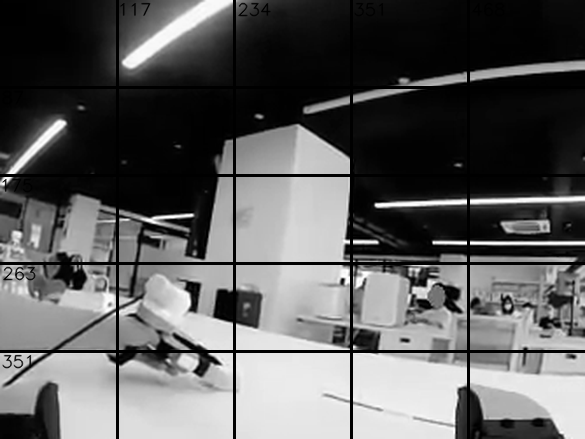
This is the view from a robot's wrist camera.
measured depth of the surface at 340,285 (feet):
9.8
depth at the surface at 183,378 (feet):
1.9
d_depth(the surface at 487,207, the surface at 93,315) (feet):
15.5
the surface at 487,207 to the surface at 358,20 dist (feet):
13.0
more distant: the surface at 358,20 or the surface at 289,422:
surface at 358,20
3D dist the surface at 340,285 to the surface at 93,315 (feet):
8.7
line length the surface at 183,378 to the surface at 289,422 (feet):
0.7
